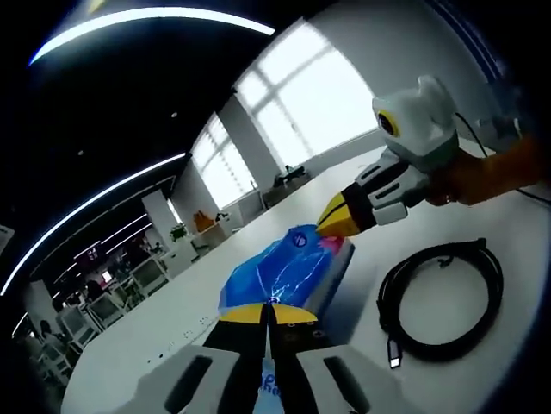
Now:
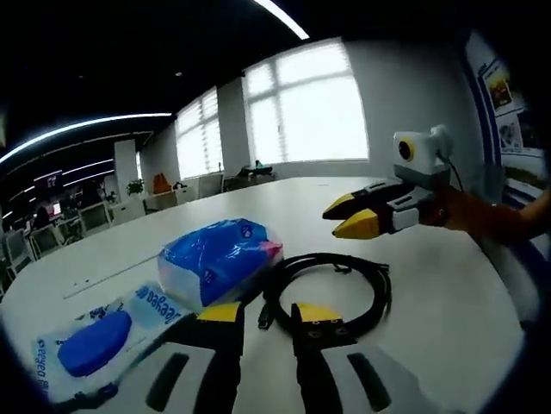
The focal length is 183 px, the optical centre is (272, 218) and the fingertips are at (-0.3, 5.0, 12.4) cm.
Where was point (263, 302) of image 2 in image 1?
[385, 334]
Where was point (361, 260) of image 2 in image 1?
[459, 243]
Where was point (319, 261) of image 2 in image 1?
[418, 262]
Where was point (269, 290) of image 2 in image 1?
[383, 318]
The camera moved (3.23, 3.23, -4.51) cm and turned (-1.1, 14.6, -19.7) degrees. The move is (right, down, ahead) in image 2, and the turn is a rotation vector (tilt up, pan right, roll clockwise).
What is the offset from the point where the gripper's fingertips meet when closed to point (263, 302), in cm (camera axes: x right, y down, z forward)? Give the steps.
In image 1: (385, 334)
Lens distortion: too large to triangulate
Depth ≈ 17.5 cm
Right of the camera ≈ -0.9 cm
Down from the camera ≈ 8.7 cm
From the fingertips = (right, down, depth) − fingertips = (-0.9, 8.7, 17.5) − (-0.3, 5.0, 12.4) = (-0.6, 3.7, 5.1) cm
Would the fingertips close on that exact spot? no
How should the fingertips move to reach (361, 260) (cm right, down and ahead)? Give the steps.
In image 1: (459, 243)
Lens distortion: too large to triangulate
Depth ≈ 20.7 cm
Right of the camera ≈ 11.2 cm
Down from the camera ≈ 5.2 cm
From the fingertips = (right, down, depth) − fingertips = (11.2, 5.2, 20.7) − (-0.3, 5.0, 12.4) = (11.5, 0.2, 8.3) cm
Would the fingertips close on that exact spot? no
